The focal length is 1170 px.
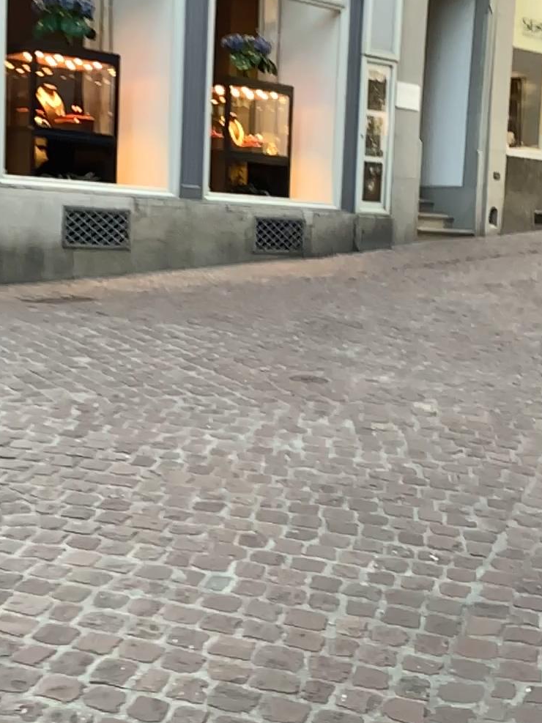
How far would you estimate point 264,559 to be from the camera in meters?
3.34

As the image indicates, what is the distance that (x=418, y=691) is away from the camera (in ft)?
8.76

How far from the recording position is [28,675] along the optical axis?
8.45 ft

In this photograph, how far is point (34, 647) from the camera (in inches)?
106

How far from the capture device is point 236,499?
12.5ft

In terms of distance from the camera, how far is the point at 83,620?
2863mm

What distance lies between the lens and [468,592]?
3236 millimetres

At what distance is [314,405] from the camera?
4.99m
